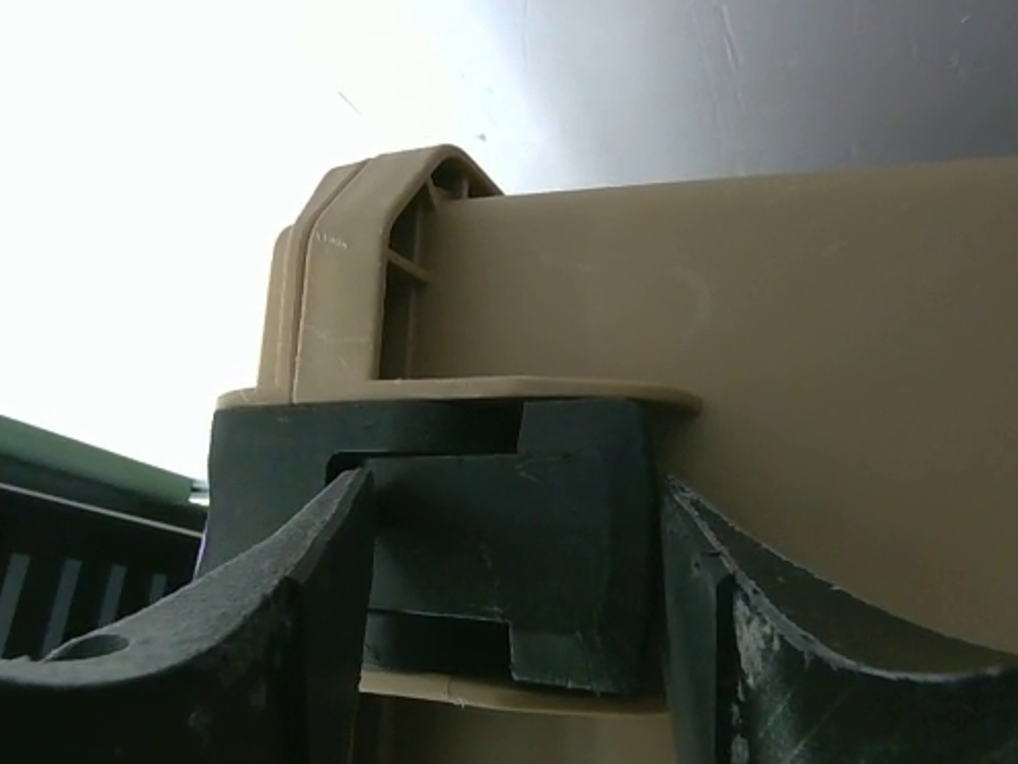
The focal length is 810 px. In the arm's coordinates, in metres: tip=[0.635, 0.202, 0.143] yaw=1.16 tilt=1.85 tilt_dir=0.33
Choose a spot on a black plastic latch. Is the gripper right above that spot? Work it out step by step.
Black plastic latch: at (549, 582)
Spot straight below the gripper: (512, 494)
Offset right in the image ≈ -0.011 m (measured in the arm's xy plane; from this camera angle, the point appears right of the landing spot)
Offset up in the image ≈ 0.012 m (measured in the arm's xy plane; from this camera angle, the point appears below the landing spot)
Image right, in the arm's axes = (cos(yaw), sin(yaw)) = (cos(1.16), sin(1.16)) = (0.399, 0.917)
Image up, in the arm's axes = (-sin(yaw), cos(yaw)) = (-0.917, 0.399)
Move = offset right · image right + offset up · image up = -0.011 · (0.399, 0.917) + 0.012 · (-0.917, 0.399) = (-0.015, -0.005) m
Goal = tip + move = (0.635, 0.202) + (-0.015, -0.005) = (0.620, 0.197) m
Distance to move = √((-0.015)² + (-0.005)²) = 0.016 m
Lined up (within 0.02 m)? 0.016 < 0.02, so yes
